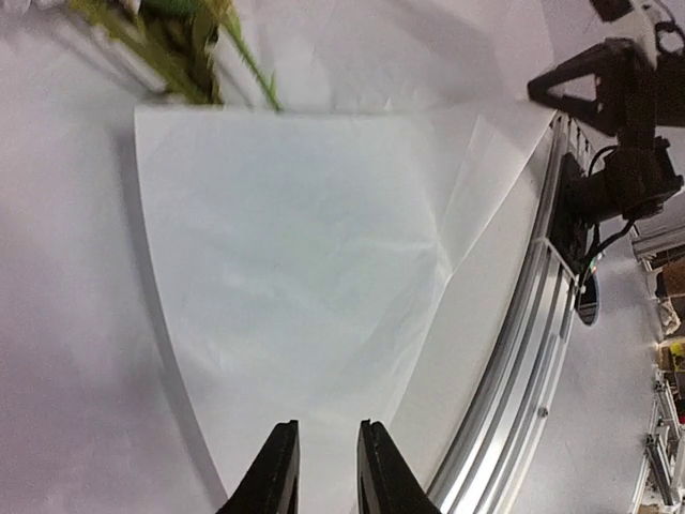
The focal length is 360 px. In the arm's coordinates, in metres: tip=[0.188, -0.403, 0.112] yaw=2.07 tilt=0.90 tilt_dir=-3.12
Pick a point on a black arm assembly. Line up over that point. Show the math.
Black arm assembly: at (632, 118)
Where the gripper would land: (235, 400)
Gap right in the picture ~ 0.206 m
Gap up in the picture ~ 0.169 m
Picture right, in the arm's axes = (cos(yaw), sin(yaw)) = (cos(2.07), sin(2.07)) = (-0.479, 0.878)
Picture up, in the arm's axes = (-sin(yaw), cos(yaw)) = (-0.878, -0.479)
Move = gap right * picture right + gap up * picture up = 0.206 * (-0.479, 0.878) + 0.169 * (-0.878, -0.479) = (-0.247, 0.100) m
New position = tip + move = (0.188, -0.403) + (-0.247, 0.100) = (-0.059, -0.303) m
Length of the move = sqrt((-0.247)**2 + 0.100**2) = 0.266 m
Lined up before the move (within 0.02 m)? 0.266 >= 0.02, so no
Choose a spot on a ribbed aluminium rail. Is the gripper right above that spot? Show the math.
Ribbed aluminium rail: at (514, 386)
Where the gripper would land: (235, 400)
Gap right in the picture ~ 0.232 m
Gap up in the picture ~ -0.005 m (measured parallel to the ground, though from here the point appears above the landing spot)
Picture right, in the arm's axes = (cos(yaw), sin(yaw)) = (cos(2.07), sin(2.07)) = (-0.479, 0.878)
Picture up, in the arm's axes = (-sin(yaw), cos(yaw)) = (-0.878, -0.479)
Move = gap right * picture right + gap up * picture up = 0.232 * (-0.479, 0.878) + (-0.005) * (-0.878, -0.479) = (-0.107, 0.206) m
New position = tip + move = (0.188, -0.403) + (-0.107, 0.206) = (0.081, -0.197) m
Length of the move = sqrt((-0.107)**2 + 0.206**2) = 0.232 m
Lined up (within 0.02 m)? 0.232 >= 0.02, so no
